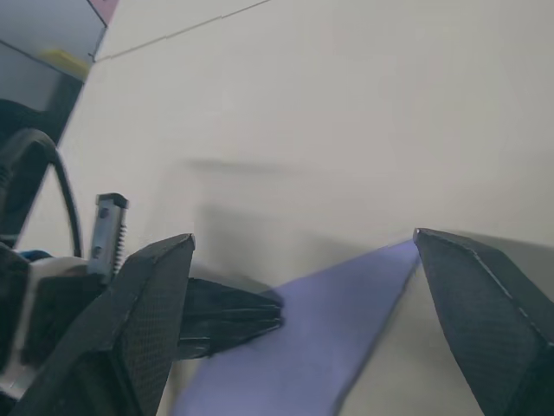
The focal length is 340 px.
distant one of the paper at (x=321, y=334), pixel (x=131, y=328): The paper at (x=321, y=334).
pixel (x=428, y=220) depth estimate: 11 cm.
measured depth of pixel (x=33, y=264): 13 cm.
